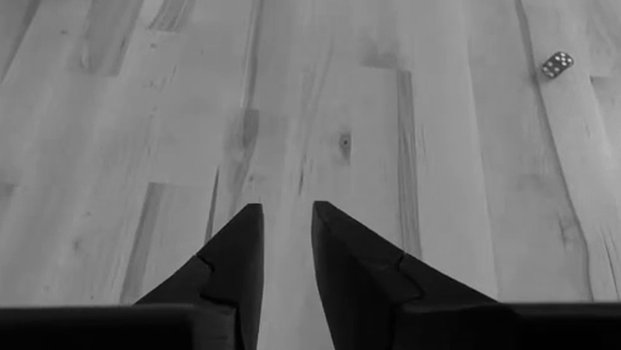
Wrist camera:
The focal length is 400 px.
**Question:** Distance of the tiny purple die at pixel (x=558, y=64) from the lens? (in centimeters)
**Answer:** 28.9

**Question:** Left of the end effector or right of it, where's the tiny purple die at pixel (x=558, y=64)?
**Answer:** right

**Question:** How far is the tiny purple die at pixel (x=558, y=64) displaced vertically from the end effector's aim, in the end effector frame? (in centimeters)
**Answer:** up 1.8

